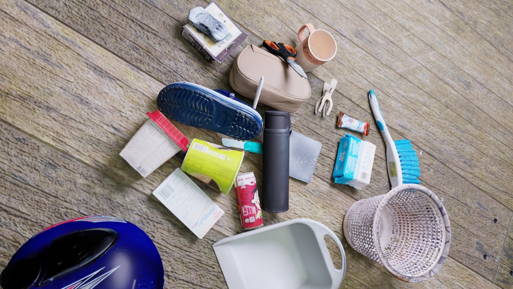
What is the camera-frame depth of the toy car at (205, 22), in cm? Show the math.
Edge pixels: (189, 11), (224, 37)
Real size parallel to the image plane ≈ 10.5 cm
Apparent size = √((224 - 189)² + (37 - 11)²) = 44 px
Focal length ≈ 370 px
Distance = focal length · real size / apparent size = 370 · 10.5 / 44 = 88.3 cm
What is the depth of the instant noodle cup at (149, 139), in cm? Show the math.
Edge pixels: (173, 124), (132, 167)
Real size parallel to the image plane ≈ 13.2 cm
Apparent size = √((173 - 132)² + (167 - 124)²) = 59 px
Distance = focal length · real size / apparent size = 370 · 13.2 / 59 = 82.8 cm
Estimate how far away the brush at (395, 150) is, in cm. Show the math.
Edge pixels: (371, 89), (396, 186)
Real size parallel to the image plane ≈ 29.2 cm
Apparent size = √((396 - 371)² + (186 - 89)²) = 100 px
Distance = focal length · real size / apparent size = 370 · 29.2 / 100 = 108.0 cm
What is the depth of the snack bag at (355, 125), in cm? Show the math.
Edge pixels: (337, 119), (369, 129)
Real size parallel to the image plane ≈ 9.3 cm
Apparent size = √((369 - 337)² + (129 - 119)²) = 34 px
Distance = focal length · real size / apparent size = 370 · 9.3 / 34 = 101.2 cm
